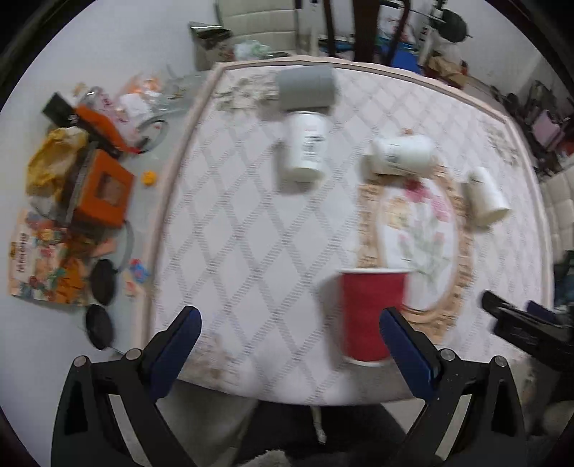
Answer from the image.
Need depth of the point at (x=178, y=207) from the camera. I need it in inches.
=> About 13.3 inches
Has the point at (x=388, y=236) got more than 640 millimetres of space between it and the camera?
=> No
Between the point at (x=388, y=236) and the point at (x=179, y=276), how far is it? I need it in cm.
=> About 32.0 centimetres
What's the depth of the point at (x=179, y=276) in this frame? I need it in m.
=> About 0.310 metres
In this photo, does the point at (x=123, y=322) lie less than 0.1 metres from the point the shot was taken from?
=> No
